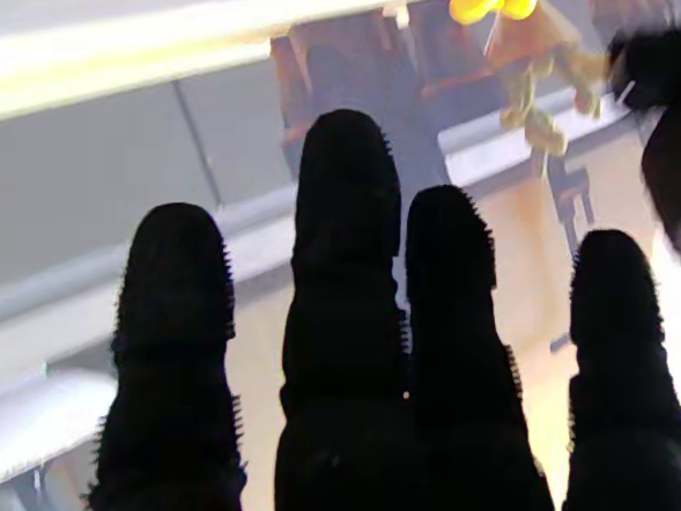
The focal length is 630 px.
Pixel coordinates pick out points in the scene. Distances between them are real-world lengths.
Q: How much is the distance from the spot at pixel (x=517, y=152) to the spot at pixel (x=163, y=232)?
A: 44.0 cm
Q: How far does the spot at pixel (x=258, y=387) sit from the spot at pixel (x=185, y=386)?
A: 32.7 cm
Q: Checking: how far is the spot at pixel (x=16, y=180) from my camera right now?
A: 37.0 cm
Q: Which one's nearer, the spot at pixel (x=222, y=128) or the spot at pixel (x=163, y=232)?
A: the spot at pixel (x=163, y=232)
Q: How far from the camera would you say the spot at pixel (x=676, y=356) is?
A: 61.2 cm
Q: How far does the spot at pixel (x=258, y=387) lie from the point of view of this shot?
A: 43.0 cm
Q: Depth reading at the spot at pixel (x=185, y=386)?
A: 11.0 cm
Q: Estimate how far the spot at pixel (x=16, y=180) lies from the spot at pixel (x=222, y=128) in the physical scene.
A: 11.2 cm
